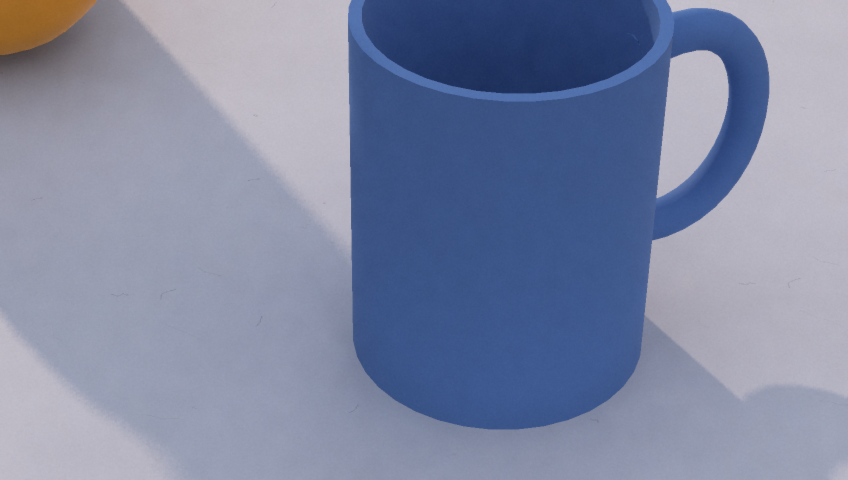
- Which one is more distant from the lens: pixel <465, 357> or pixel <847, 104>?
- pixel <847, 104>
- Where along the depth axis is the mug at <522, 193>, counting from the camera?
- 396 millimetres
- Which one is closer up, pixel <742, 424> or pixel <664, 174>?
- pixel <742, 424>
- Measure the straight-line distance from the mug at <522, 193> to pixel <847, 104>.
- 189 millimetres
